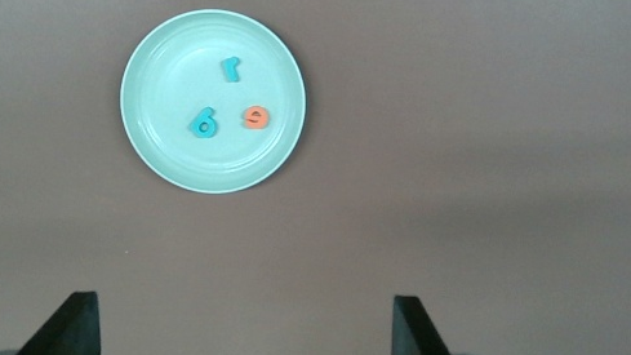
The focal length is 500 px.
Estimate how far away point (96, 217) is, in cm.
58.6
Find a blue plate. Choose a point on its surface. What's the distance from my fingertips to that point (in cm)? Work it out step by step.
Where the fingertips would meet: at (250, 306), depth ≈ 16.4 cm
Blue plate: at (209, 65), depth ≈ 54.8 cm
Ahead = object depth - fingertip depth = 54.8 - 16.4 = 38.4 cm
Right of the fingertips ≈ -7.0 cm
Down from the fingertips ≈ -12.5 cm
Total distance = √(ahead² + right² + down²) = √(38.4² + (-7.0)² + (-12.5)²) = 41.0 cm
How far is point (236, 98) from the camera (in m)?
0.554
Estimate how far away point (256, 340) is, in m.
0.609
